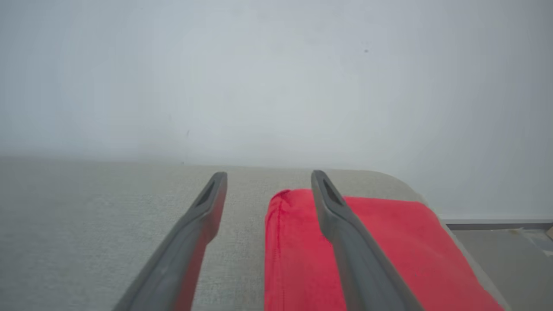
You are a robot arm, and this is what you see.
### What depth does the camera see point <130, 204> at?
approximately 295 mm

### Camera-to-point <481, 211> range?
approximately 679 mm

### checking depth order, point <84, 212> or point <86, 187> nearer the camera?
point <84, 212>

### Estimate the distance between the camera and point <481, 43>.
approximately 410 mm

